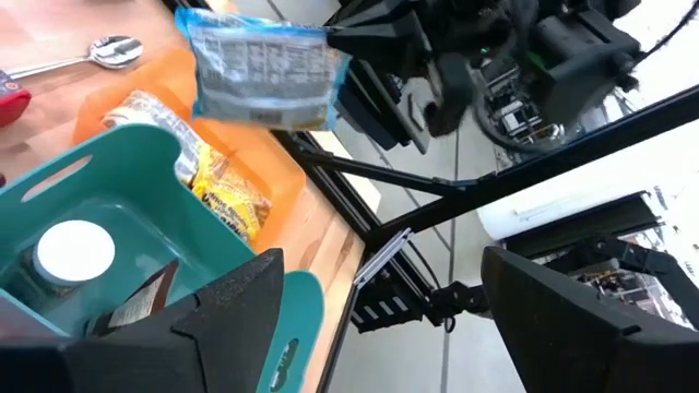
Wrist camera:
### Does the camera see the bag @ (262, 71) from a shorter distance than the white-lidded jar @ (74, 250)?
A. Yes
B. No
B

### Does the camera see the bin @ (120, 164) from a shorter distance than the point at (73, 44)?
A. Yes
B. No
A

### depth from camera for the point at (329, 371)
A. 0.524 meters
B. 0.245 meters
A

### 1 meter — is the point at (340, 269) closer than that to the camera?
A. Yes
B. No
A

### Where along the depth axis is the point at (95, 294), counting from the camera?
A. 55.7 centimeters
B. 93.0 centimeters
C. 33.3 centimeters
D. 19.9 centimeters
C

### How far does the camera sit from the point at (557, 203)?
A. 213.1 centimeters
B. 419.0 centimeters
B

